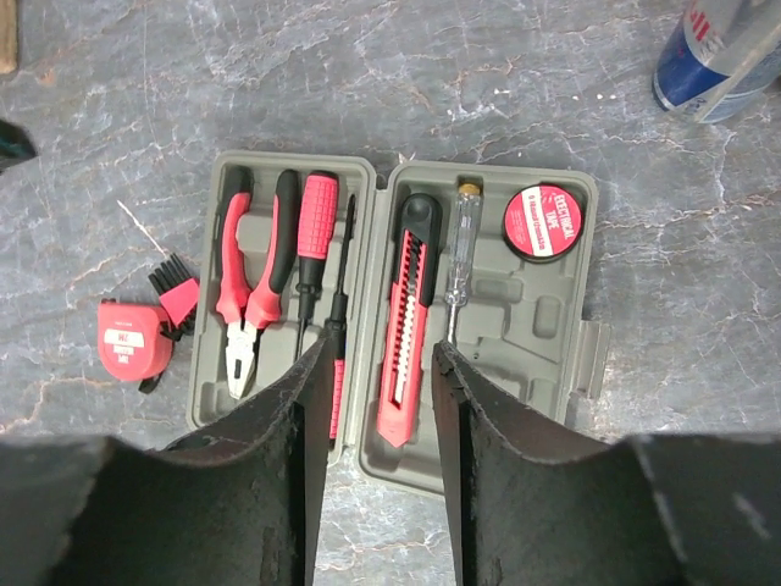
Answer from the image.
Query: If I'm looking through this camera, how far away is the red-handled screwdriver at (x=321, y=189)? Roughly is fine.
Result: 0.31 metres
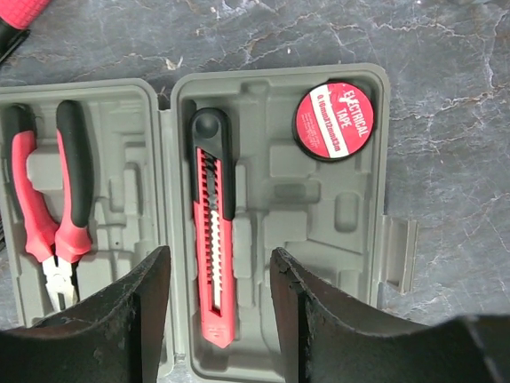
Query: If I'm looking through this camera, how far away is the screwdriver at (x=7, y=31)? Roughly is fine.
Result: 0.23 metres
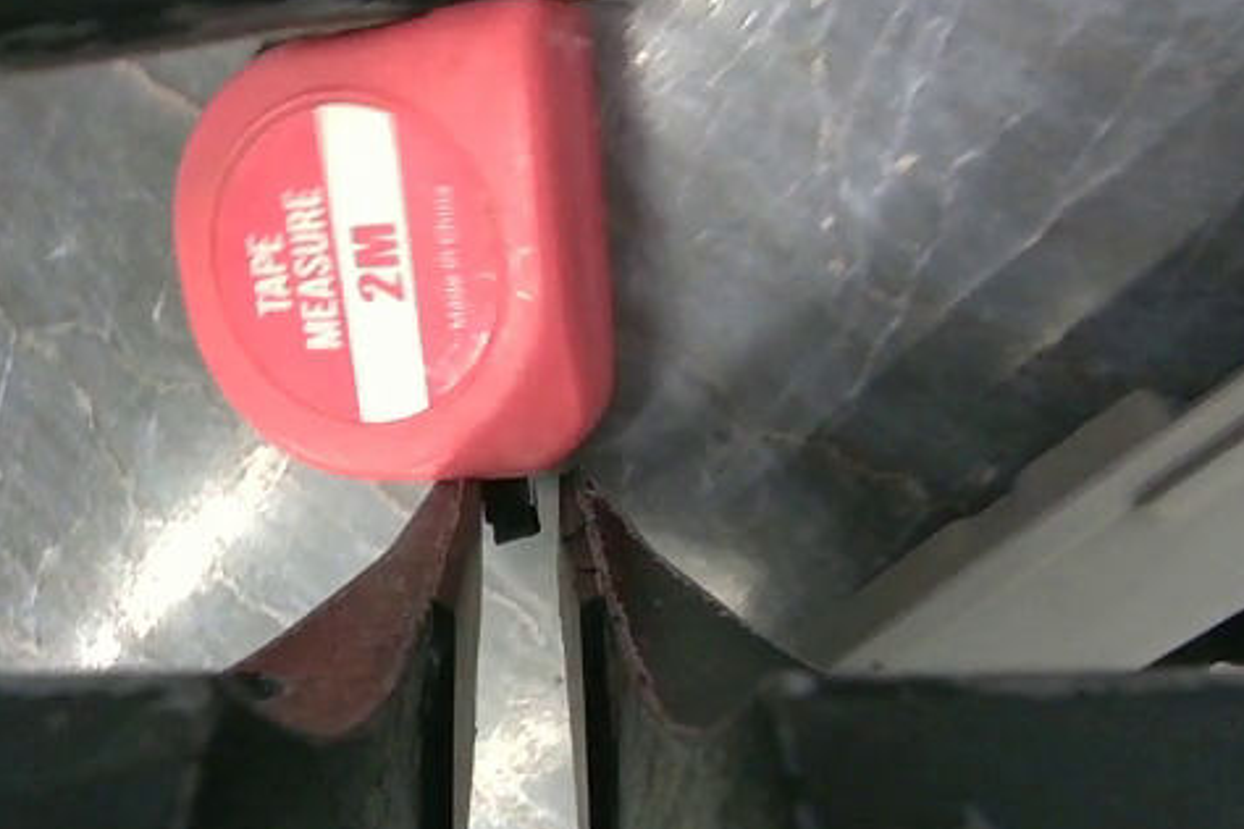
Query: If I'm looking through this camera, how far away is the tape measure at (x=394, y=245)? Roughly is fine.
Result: 0.13 metres
